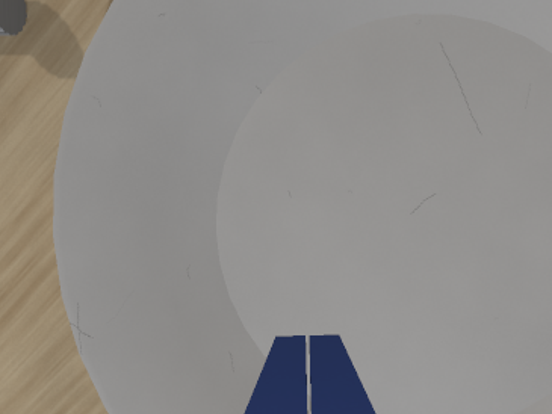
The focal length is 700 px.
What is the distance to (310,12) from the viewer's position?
0.224 metres

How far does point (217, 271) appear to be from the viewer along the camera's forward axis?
241 millimetres

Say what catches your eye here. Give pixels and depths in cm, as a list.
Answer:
- plate (451,203): 21.9 cm

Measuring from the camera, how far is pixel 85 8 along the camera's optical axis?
0.831ft

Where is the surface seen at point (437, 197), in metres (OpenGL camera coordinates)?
(0.051, 0.003, -0.220)

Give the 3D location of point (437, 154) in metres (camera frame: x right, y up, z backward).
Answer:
(0.051, 0.016, -0.219)

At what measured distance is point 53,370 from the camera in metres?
0.266

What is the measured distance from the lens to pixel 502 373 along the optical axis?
0.217 meters

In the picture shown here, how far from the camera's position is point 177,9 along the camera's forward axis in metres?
0.225

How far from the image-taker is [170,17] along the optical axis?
0.226 metres

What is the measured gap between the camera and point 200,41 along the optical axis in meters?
0.229
